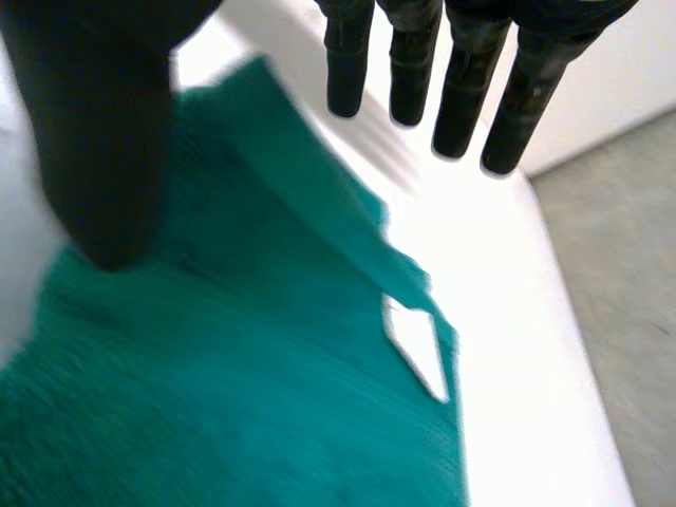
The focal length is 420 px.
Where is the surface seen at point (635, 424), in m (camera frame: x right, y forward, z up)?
(0.389, 0.533, -0.225)

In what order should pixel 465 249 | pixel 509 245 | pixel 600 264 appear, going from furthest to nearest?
pixel 600 264 → pixel 509 245 → pixel 465 249

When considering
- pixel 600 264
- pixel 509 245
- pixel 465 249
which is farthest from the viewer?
pixel 600 264

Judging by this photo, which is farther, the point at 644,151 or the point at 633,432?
the point at 644,151

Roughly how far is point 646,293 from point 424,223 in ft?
1.516

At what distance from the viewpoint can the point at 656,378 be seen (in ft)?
1.769

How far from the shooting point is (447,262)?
0.343 m

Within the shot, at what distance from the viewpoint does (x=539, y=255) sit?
62.0 cm

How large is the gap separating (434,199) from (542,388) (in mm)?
215

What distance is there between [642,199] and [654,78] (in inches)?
7.38

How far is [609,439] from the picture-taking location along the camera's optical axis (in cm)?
52.6

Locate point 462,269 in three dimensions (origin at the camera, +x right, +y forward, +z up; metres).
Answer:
(0.111, 0.361, -0.017)

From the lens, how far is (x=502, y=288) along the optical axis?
0.424 metres

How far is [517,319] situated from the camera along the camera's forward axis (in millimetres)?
422

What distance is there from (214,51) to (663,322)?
648mm

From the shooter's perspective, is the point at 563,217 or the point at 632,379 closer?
the point at 632,379

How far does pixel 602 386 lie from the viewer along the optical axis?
57.5 centimetres

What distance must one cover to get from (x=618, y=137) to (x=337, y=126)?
68.0 centimetres

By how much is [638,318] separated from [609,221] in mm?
175

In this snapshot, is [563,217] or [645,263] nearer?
[645,263]

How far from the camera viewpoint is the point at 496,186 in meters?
0.586

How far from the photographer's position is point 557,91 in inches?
26.22

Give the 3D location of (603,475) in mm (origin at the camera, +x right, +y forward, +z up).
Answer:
(289, 443, -242)
